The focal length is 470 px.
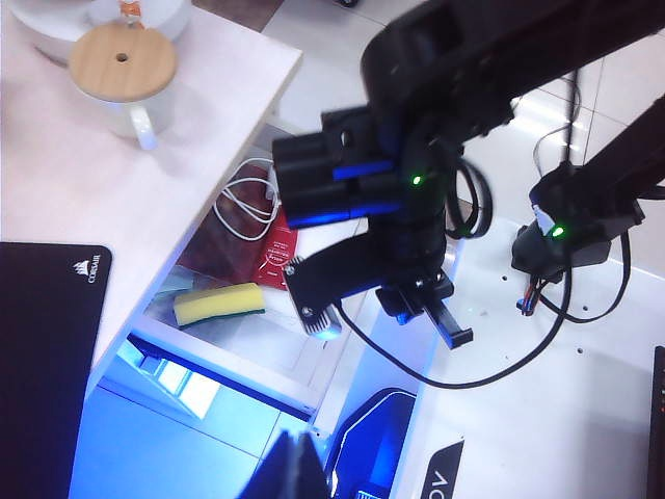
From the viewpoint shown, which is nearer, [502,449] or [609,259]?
[502,449]

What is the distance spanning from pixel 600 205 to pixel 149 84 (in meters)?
0.43

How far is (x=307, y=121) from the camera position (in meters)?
1.53

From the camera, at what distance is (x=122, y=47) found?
0.48 metres

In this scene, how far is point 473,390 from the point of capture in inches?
18.22

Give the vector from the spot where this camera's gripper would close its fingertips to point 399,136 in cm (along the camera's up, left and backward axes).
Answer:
(9.8, -4.0, -15.4)

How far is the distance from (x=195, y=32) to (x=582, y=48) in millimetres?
530

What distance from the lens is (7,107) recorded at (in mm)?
525

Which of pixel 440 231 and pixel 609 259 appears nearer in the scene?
pixel 440 231

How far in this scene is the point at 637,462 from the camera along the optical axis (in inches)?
17.94

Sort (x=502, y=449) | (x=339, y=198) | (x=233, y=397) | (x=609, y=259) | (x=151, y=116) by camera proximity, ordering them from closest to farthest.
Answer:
(x=339, y=198), (x=502, y=449), (x=151, y=116), (x=609, y=259), (x=233, y=397)

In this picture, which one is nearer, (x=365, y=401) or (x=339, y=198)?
(x=339, y=198)

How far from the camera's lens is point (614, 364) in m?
0.50

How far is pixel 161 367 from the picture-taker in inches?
24.72

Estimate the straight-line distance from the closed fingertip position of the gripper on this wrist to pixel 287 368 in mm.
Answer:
531

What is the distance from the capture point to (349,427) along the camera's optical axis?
106.9cm

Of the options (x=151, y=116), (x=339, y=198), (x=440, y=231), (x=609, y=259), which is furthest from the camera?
(x=609, y=259)

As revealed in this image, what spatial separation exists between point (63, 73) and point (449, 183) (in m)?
0.49

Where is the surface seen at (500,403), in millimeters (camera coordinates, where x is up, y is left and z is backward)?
(-149, -155, -461)

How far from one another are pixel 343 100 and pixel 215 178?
1.16 meters

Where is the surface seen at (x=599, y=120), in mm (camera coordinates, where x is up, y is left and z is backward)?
(469, -925, -1702)

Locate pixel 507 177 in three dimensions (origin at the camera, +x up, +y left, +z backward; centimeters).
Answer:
(23.9, -54.0, -153.4)

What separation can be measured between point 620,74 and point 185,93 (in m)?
1.85

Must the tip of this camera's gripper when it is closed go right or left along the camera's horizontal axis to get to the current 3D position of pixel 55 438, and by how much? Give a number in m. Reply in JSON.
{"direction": "left", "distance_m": 0.228}

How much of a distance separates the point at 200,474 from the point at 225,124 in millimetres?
830

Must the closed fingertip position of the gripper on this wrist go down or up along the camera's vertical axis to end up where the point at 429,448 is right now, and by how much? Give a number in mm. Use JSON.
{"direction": "down", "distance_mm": 143}

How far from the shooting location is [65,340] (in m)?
0.43
